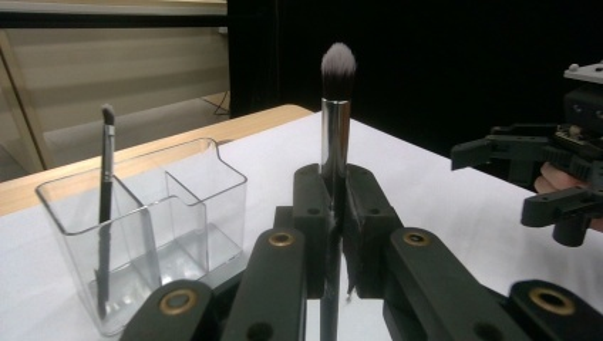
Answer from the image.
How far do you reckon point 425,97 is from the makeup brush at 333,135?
Approximately 40.9 inches
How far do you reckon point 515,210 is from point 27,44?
Approximately 59.4 inches
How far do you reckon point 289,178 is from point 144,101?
Approximately 54.5 inches
